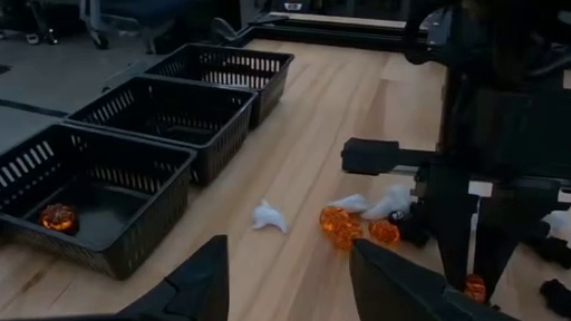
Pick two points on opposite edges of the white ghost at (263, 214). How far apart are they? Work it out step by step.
Real size: about 2.3 cm
Edge pixels: (253, 213), (282, 217)
Size in the image = sqrt((282 - 253)^2 + (217 - 213)^2) = 29 px
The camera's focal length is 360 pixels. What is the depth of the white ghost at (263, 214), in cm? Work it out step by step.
Distance from the camera = focal length * real size / size in the image = 360 * 2.3 / 29 = 28.6 cm
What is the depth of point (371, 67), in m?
0.534
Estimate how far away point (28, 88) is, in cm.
254.5
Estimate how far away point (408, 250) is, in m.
0.268
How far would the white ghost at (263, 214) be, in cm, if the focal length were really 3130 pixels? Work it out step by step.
Distance from the camera = focal length * real size / size in the image = 3130 * 2.3 / 29 = 248.2 cm
